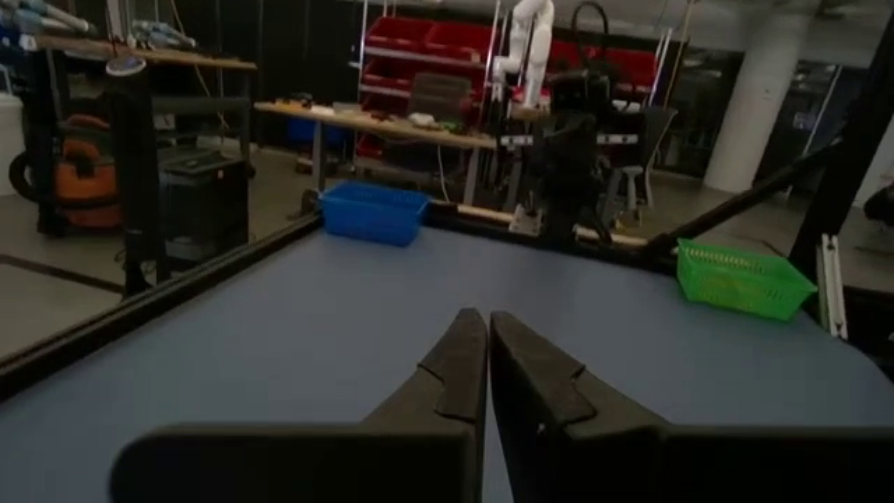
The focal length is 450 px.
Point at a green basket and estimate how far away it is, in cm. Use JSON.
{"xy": [736, 280], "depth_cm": 58.7}
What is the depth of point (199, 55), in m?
3.46
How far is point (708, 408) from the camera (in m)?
0.39
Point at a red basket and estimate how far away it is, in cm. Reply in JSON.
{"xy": [398, 34], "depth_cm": 366.2}
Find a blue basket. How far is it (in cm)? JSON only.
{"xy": [370, 214], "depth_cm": 64.4}
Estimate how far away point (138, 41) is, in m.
3.35
